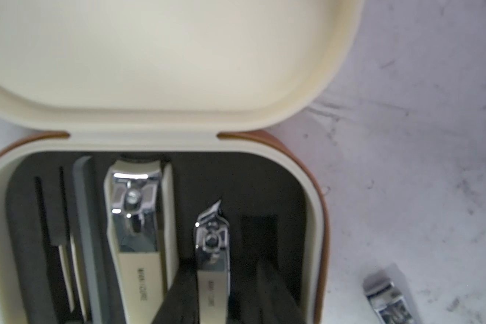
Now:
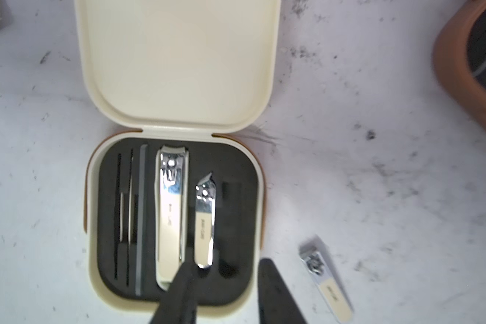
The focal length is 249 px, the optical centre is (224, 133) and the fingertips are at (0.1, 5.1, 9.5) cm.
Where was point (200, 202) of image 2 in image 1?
[203, 255]
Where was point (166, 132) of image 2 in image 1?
[123, 134]
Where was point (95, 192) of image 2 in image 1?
[1, 250]
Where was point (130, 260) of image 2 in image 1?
out of view
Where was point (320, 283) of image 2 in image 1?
out of view
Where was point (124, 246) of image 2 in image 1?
out of view
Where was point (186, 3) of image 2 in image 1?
out of view
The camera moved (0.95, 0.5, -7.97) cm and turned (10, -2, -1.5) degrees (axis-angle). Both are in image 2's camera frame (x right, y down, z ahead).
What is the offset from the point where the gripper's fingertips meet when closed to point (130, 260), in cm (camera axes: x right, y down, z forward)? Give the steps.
In image 1: out of view, so can't triangulate
Depth by eye ≈ 15.8 cm
Right of the camera ≈ -6.0 cm
Down from the camera ≈ 7.5 cm
From the fingertips = (right, down, depth) - fingertips = (-6.0, 7.5, 15.8) - (0.1, 5.1, 9.5) = (-6.1, 2.4, 6.3) cm
Between the fingers? no
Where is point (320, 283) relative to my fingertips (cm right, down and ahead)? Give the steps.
In image 1: out of view, so can't triangulate
Depth by eye ≈ 16.5 cm
Right of the camera ≈ 6.3 cm
Down from the camera ≈ 9.3 cm
From the fingertips = (right, down, depth) - fingertips = (6.3, 9.3, 16.5) - (0.1, 5.1, 9.5) = (6.2, 4.2, 7.0) cm
Between the fingers? no
